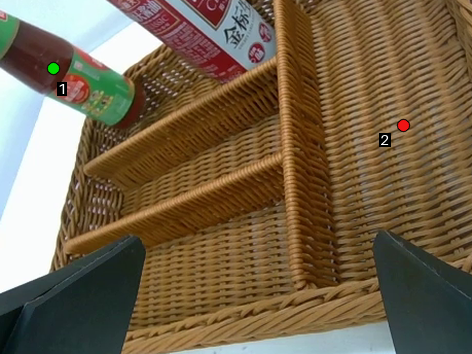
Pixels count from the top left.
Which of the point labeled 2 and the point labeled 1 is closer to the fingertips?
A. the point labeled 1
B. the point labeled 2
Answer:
B.
